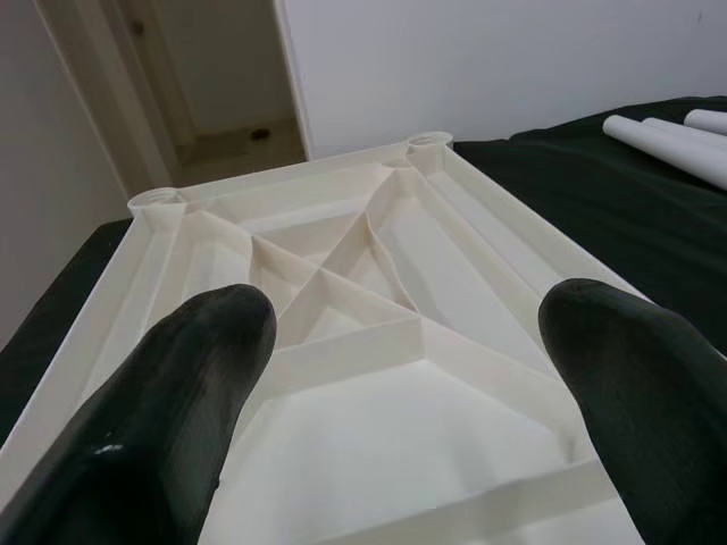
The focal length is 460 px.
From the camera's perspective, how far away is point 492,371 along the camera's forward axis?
226mm

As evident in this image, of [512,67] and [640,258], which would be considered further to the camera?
[512,67]

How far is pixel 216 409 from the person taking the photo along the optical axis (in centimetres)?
7.4

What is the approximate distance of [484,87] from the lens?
0.582 meters

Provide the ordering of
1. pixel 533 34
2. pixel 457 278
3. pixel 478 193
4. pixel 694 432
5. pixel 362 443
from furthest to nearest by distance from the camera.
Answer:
1. pixel 533 34
2. pixel 478 193
3. pixel 457 278
4. pixel 362 443
5. pixel 694 432

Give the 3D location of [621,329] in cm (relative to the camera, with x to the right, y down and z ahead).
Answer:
(4.1, 0.9, 7.4)

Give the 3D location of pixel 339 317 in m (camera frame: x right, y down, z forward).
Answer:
(-0.020, 0.029, 0.295)

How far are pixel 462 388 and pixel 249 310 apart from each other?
16.7 cm

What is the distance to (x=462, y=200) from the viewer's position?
40.7 centimetres

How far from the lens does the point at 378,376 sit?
25.0 cm

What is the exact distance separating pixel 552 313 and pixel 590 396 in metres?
0.017

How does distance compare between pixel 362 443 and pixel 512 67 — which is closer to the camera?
pixel 362 443

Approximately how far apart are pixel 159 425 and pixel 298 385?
0.198 meters

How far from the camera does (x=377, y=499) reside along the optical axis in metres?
0.189

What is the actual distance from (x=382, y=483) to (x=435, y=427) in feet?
0.121

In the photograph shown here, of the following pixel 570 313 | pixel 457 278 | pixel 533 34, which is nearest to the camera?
pixel 570 313

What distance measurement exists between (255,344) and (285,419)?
0.529 feet

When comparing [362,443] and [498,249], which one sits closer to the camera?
[362,443]

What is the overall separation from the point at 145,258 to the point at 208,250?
53 mm

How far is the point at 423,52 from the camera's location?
54.4 cm

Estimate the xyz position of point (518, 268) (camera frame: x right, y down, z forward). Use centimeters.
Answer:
(9.4, -0.3, 29.3)

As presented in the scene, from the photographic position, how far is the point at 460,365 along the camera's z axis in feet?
0.782

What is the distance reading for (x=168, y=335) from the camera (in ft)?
0.234
